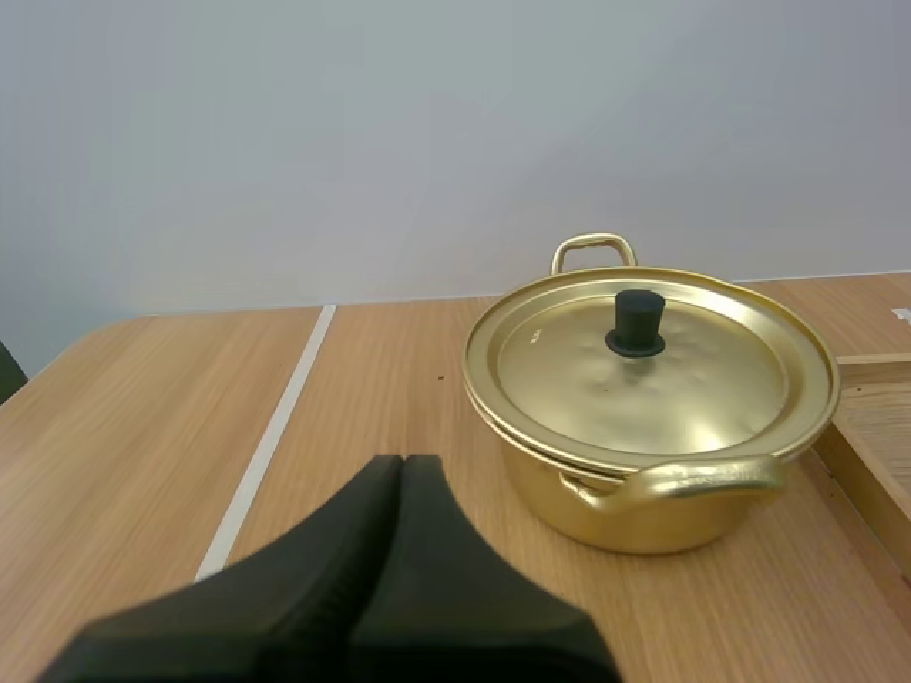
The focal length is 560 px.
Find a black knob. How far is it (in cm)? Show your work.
Position in the image: (636, 322)
Edge pixels: (634, 356), (636, 289)
Apparent span = sqrt((636 - 634)^2 + (356 - 289)^2) = 67 px
True span ≈ 3.2 cm
Distance from the camera = focal length * true span / apparent span = 560 * 3.2 / 67 = 26.7 cm
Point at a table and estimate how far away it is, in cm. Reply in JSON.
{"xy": [141, 414], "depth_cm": 37.5}
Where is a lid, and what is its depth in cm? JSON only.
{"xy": [696, 386], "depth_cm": 23.8}
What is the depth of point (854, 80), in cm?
37.6
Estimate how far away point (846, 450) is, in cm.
27.2
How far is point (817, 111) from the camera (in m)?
0.39
